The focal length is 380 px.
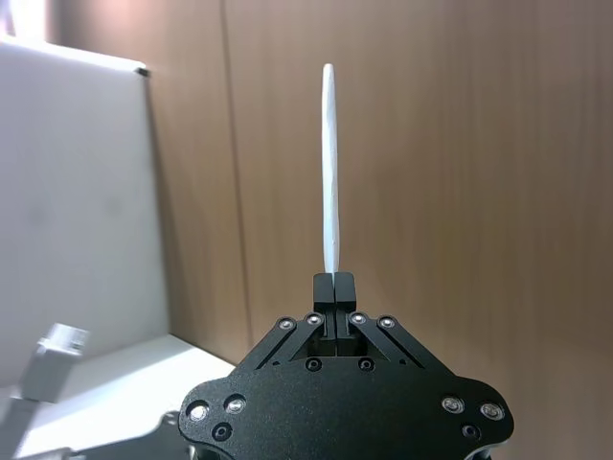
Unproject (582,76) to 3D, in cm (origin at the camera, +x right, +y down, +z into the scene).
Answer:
(23.3, -13.1, 31.7)

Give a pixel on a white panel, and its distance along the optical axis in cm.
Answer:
(78, 192), 77.1 cm

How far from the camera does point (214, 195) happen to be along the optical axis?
0.723 meters

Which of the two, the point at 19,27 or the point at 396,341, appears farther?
the point at 19,27

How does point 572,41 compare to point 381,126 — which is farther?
point 381,126

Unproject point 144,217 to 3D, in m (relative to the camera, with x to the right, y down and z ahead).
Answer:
(-0.382, -0.030, 0.873)

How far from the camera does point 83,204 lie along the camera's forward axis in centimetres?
78.1

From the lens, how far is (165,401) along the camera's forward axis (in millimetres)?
652

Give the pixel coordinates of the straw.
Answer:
(330, 172)

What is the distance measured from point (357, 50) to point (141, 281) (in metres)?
0.707

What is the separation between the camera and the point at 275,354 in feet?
0.457

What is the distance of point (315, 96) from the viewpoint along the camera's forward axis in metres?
0.510

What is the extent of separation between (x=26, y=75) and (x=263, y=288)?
1.958 feet

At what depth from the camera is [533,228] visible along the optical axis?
354mm

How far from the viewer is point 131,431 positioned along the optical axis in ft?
1.883

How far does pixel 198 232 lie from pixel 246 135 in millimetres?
257

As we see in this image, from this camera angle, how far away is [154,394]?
0.675 metres

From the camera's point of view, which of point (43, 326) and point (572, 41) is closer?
point (572, 41)

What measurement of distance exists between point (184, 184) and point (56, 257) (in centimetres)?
29.3
